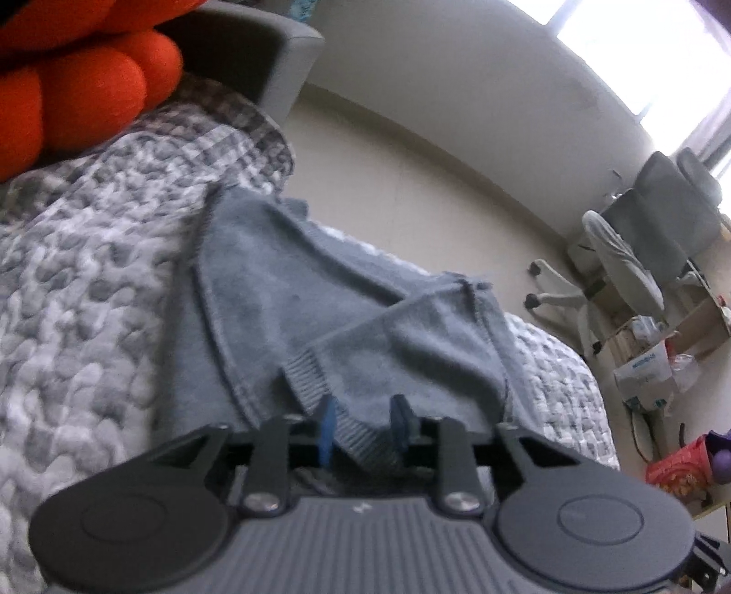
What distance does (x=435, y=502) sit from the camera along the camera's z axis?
2.46 inches

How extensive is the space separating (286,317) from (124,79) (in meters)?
0.28

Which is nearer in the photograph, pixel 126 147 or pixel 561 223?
pixel 126 147

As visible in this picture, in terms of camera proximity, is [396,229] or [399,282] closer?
[399,282]

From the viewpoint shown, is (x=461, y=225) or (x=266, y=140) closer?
(x=266, y=140)

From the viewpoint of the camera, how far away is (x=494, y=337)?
281mm

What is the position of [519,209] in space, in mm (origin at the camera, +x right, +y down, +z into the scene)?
(1019, -722, 1941)

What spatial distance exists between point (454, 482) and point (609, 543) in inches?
1.49

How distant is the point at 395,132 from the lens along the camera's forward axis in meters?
1.72

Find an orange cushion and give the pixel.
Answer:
[77,91]

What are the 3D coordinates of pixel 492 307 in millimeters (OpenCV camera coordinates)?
(122, -14, 299)

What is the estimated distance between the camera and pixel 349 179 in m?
1.24

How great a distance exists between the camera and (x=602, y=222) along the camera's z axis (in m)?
1.02

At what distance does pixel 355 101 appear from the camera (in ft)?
5.36

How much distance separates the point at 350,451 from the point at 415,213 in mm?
1288

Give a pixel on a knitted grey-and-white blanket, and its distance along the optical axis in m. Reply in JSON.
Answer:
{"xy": [82, 320], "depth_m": 0.142}

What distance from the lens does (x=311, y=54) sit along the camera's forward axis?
410 mm

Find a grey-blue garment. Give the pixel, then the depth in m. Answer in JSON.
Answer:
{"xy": [283, 292], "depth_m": 0.212}

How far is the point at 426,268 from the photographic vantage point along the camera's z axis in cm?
111.4

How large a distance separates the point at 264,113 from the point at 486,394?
1.501 feet
